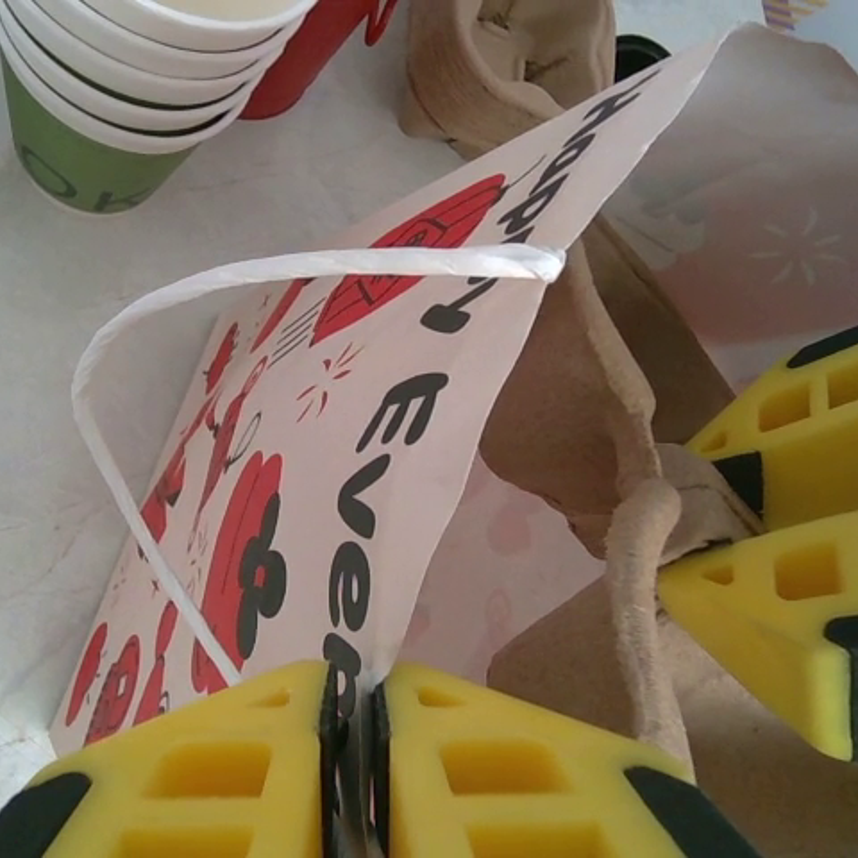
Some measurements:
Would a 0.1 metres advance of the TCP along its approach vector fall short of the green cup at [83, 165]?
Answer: Yes
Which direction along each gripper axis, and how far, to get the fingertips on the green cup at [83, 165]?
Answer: Left by 100 millimetres, then up by 47 millimetres, then forward by 212 millimetres
